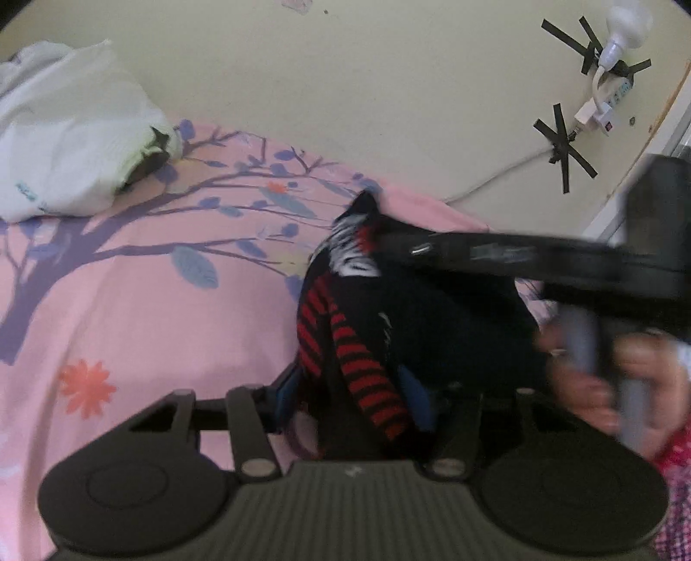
1. At which pixel can you see a pink floral bedsheet, and how far away, in inches? If something is missing from the image, reply can't see it.
143,302, 6 in
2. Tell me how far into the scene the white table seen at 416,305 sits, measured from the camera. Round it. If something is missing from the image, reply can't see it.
can't see it
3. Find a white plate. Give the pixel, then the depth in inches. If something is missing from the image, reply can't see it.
can't see it
4. Given pixel 258,124 and pixel 122,352, return the one closer to the camera.
Pixel 122,352.
